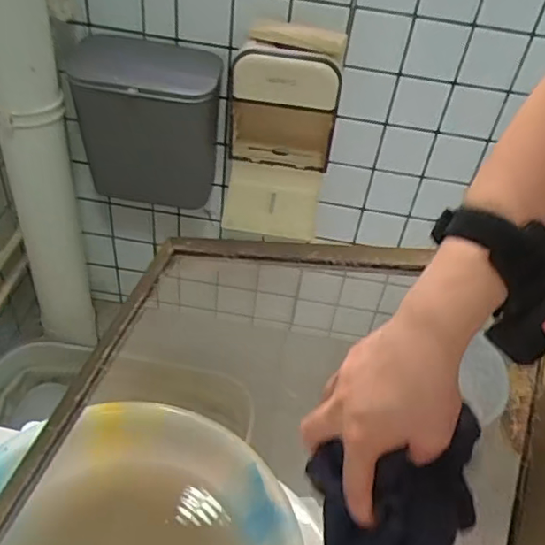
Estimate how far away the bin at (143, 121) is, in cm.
104.6
